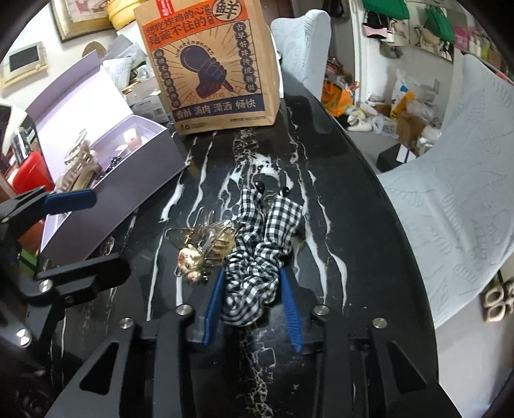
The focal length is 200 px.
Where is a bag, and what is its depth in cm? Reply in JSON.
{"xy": [211, 51], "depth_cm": 17.1}
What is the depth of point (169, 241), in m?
0.169
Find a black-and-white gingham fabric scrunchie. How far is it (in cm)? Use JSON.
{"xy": [252, 282], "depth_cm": 11.0}
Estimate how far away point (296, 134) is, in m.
0.226
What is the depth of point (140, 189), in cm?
20.1
